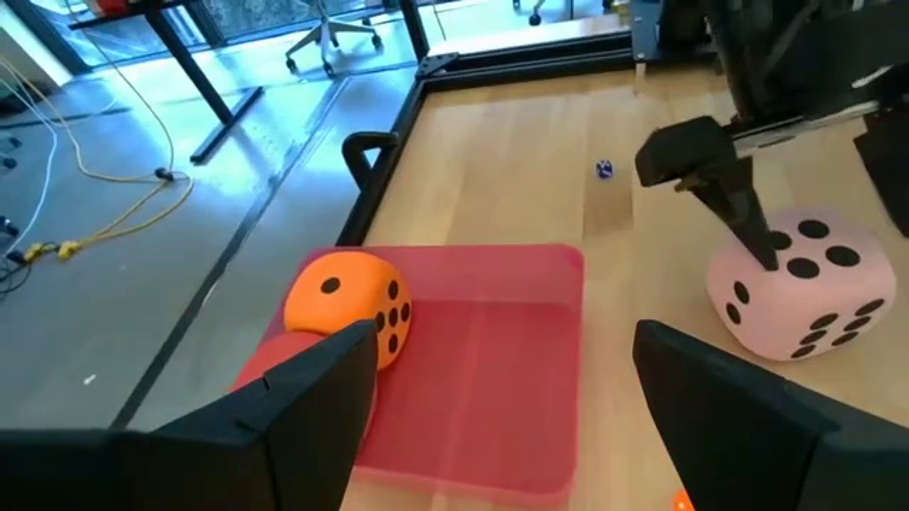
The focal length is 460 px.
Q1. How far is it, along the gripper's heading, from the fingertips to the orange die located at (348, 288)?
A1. 239 millimeters along the approach axis.

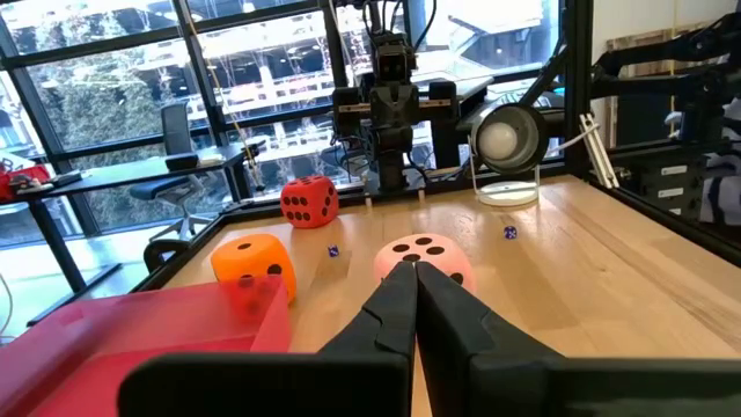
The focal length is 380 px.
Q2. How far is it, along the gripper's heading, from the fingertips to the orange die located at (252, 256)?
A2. 298 millimeters along the approach axis.

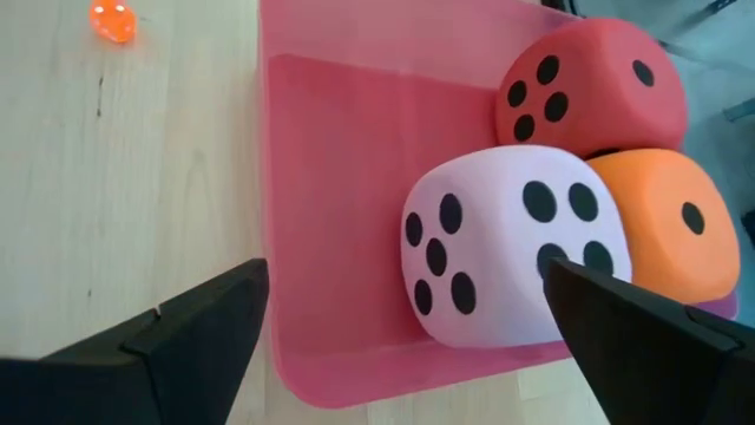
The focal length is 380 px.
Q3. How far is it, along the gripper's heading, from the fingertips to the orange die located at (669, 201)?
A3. 84 millimeters along the approach axis.

